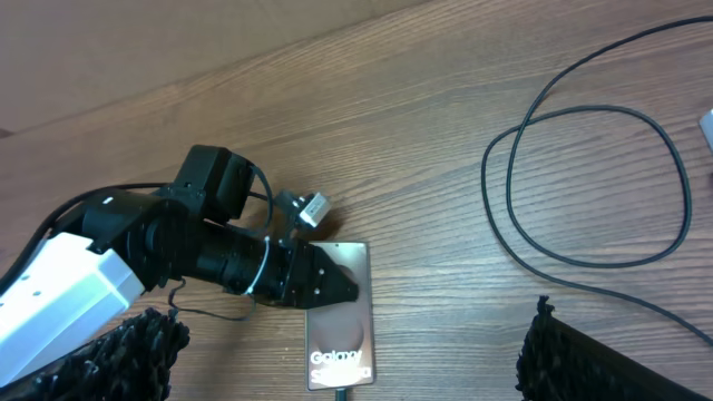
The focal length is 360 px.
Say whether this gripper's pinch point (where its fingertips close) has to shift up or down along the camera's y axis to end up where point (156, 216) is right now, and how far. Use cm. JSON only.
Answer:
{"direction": "up", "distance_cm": 2.1}

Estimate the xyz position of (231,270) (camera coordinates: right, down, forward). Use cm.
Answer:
(-11.1, 6.5, 32.9)

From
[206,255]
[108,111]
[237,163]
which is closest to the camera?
[206,255]

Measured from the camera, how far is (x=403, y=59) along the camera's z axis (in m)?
0.512

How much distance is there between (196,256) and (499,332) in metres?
0.316

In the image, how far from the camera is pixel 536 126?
428 millimetres

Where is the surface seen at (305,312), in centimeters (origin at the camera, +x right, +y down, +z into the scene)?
(-6.0, 14.3, 45.6)

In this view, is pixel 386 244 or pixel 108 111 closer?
pixel 386 244

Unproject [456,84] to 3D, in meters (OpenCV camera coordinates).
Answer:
(0.136, -0.152, 0.476)

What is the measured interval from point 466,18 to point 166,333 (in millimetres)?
536

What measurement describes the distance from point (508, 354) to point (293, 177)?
34.7 centimetres

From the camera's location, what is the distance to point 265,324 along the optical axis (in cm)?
47.5

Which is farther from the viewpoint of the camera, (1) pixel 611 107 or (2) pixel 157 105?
(2) pixel 157 105

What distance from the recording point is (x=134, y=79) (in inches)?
25.36

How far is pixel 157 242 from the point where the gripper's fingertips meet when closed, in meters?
0.229

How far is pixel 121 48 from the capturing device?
57.3 centimetres

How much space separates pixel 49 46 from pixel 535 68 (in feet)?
2.337

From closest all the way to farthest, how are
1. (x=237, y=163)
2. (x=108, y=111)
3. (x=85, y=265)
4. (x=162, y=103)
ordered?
1. (x=85, y=265)
2. (x=237, y=163)
3. (x=162, y=103)
4. (x=108, y=111)

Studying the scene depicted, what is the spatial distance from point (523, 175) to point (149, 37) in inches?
22.66

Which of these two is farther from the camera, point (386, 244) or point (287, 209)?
point (386, 244)

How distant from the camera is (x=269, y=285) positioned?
0.342m

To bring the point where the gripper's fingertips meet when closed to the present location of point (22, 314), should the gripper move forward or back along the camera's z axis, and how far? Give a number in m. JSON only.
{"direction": "forward", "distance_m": 0.116}

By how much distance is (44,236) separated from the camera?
0.262 m

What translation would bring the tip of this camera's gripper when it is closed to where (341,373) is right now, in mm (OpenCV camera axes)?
(-14, 171, 329)

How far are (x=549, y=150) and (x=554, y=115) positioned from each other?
45mm

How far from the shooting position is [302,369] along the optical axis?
0.446 m

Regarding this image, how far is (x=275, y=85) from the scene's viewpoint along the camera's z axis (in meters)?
0.577
